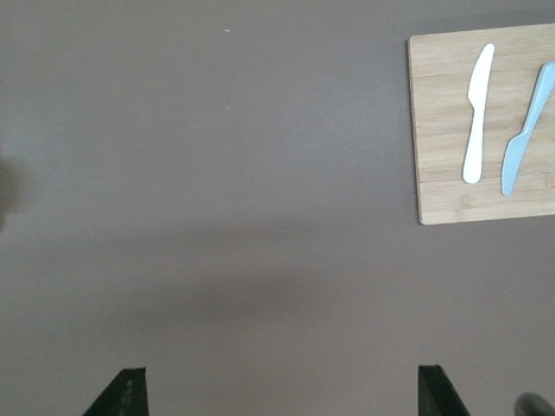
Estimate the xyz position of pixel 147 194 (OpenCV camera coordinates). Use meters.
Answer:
(-0.170, -0.018, 0.622)

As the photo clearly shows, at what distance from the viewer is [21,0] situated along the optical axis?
2.009ft

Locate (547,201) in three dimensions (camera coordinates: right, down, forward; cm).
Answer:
(34.4, -0.8, 55.9)

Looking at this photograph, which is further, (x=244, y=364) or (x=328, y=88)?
(x=244, y=364)

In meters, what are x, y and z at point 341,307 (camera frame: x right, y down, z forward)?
(0.086, 0.133, 0.612)

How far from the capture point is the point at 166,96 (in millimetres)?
607

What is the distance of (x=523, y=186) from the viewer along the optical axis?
0.559 metres

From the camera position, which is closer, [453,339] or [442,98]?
[442,98]

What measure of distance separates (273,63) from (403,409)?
0.495 meters

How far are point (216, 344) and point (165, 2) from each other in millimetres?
452

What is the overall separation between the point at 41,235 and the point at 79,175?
99 millimetres

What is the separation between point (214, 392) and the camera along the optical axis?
641mm

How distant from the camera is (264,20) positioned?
58.5cm

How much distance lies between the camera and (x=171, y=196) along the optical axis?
0.619m

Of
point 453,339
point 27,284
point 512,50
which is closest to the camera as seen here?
point 512,50

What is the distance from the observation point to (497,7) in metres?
0.555

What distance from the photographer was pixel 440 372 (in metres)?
0.135

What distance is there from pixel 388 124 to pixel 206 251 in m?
0.291

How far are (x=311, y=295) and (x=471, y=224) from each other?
230mm

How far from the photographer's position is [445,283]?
0.595 meters

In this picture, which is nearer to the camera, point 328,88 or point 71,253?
point 328,88

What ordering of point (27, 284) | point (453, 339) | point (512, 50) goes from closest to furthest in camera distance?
point (512, 50) < point (453, 339) < point (27, 284)

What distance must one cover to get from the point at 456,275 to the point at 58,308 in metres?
0.541
